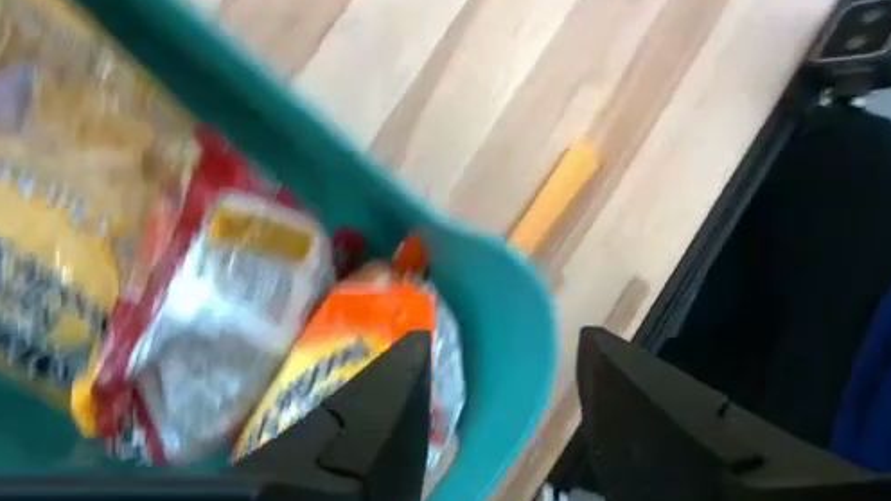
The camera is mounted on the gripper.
Query: Were the orange packet @ (352, 343) and the red-and-silver packet @ (216, 309) swapped, would the camera then see the red-and-silver packet @ (216, 309) to the right or left of the orange packet @ (352, 343)?
Result: right
Query: Which way could the red-and-silver packet @ (216, 309) slide in the image and risk hitting the orange packet @ (352, 343), left or right?
Result: right
